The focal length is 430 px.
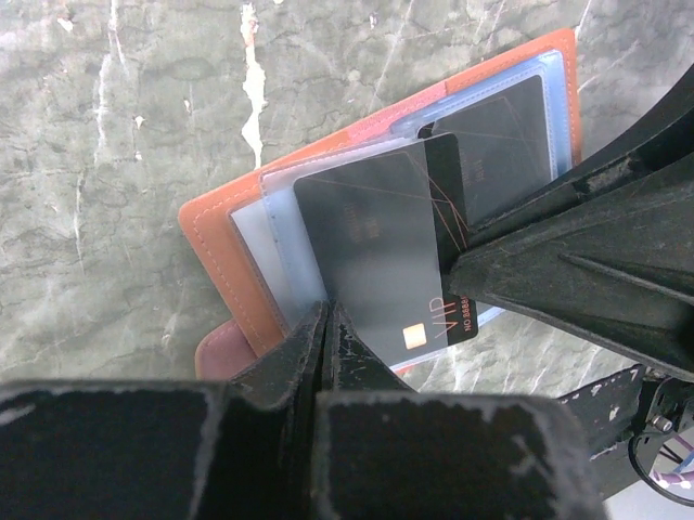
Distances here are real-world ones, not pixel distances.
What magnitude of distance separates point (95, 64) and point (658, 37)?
0.760 feet

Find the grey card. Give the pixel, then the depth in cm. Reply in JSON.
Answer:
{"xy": [374, 244], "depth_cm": 14.3}

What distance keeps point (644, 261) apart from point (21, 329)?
0.582 ft

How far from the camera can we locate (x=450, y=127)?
14.3 cm

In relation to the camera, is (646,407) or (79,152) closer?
(79,152)

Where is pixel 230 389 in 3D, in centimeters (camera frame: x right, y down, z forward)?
(-0.9, 1.0, 3.5)

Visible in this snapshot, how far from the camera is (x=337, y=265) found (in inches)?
5.61

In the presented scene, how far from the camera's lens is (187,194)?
0.124 m

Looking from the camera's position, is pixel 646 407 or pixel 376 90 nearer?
pixel 376 90

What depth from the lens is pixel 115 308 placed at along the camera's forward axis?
125mm

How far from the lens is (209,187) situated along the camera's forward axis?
127mm

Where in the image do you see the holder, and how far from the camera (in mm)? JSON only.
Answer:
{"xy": [218, 232], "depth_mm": 128}

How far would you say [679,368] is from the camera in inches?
4.87

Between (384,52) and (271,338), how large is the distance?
102 millimetres

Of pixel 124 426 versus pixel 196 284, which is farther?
pixel 196 284

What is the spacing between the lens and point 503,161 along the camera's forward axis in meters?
0.156

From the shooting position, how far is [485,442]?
1.24 inches

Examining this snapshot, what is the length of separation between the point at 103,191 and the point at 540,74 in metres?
0.150

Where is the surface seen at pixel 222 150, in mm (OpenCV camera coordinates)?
(-36, -33, 125)
